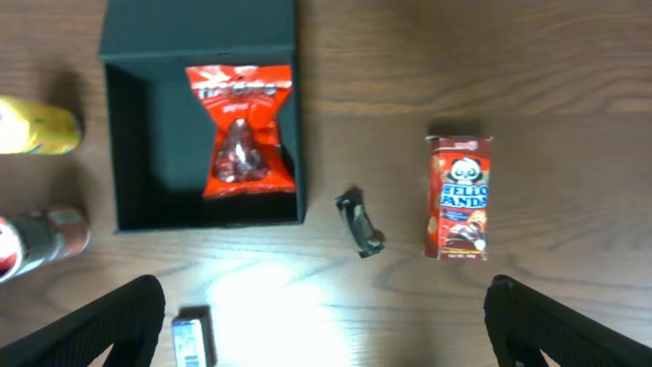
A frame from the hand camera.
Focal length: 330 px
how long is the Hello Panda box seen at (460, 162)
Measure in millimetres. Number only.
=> 138
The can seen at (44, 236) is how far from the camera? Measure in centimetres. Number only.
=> 35.1
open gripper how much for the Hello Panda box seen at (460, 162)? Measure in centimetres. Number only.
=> 6.2
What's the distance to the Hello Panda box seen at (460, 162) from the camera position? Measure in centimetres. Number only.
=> 36.9
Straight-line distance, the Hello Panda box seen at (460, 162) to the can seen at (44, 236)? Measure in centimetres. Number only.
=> 46.0
